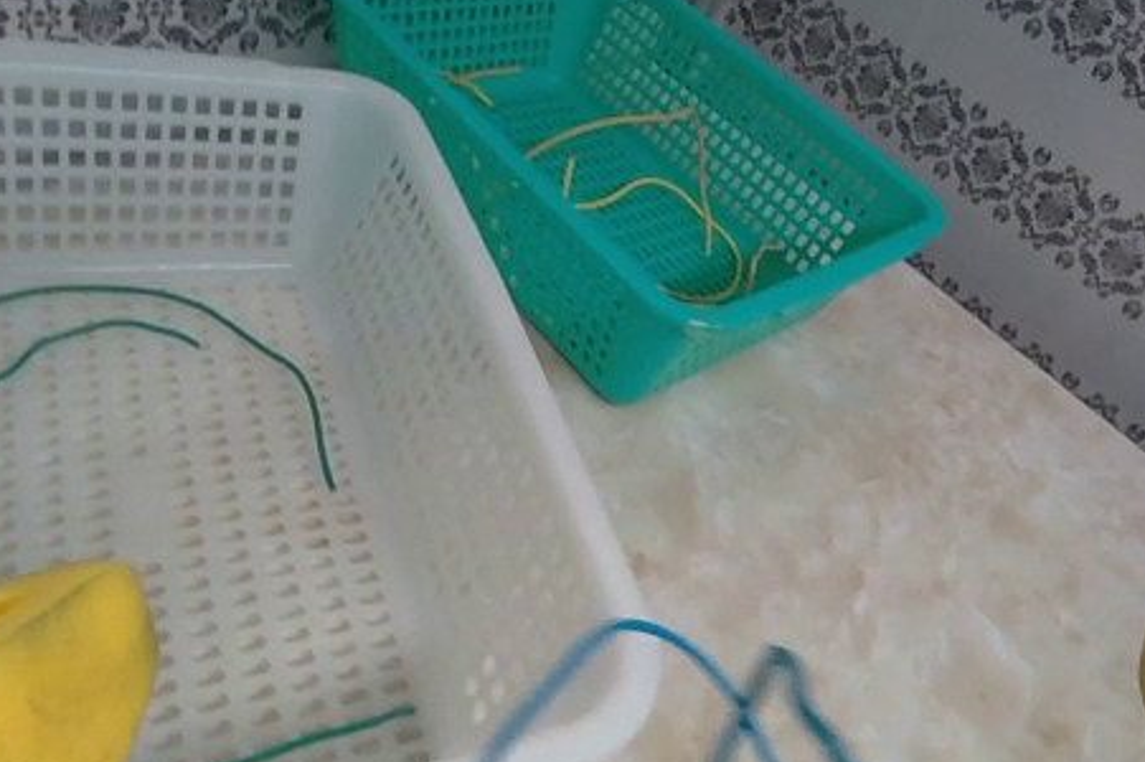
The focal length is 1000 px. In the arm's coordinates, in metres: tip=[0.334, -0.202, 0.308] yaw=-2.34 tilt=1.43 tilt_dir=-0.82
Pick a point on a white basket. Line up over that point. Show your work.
White basket: pixel (458, 405)
Spot straight below the gripper: below the picture
Gap right in the picture ≈ -0.002 m
Gap up in the picture ≈ 0.239 m
Picture right, in the arm's axes = (cos(yaw), sin(yaw)) = (cos(-2.34), sin(-2.34)) = (-0.696, -0.718)
Picture up, in the arm's axes = (-sin(yaw), cos(yaw)) = (0.718, -0.696)
Move = gap right · picture right + gap up · picture up = -0.002 · (-0.696, -0.718) + 0.239 · (0.718, -0.696) = (0.173, -0.165) m
Goal = tip + move = (0.334, -0.202) + (0.173, -0.165) = (0.507, -0.367) m
Distance to move = √(0.173² + (-0.165)²) = 0.239 m
Already lined up (within 0.02 m)? 0.239 ≥ 0.02, so no
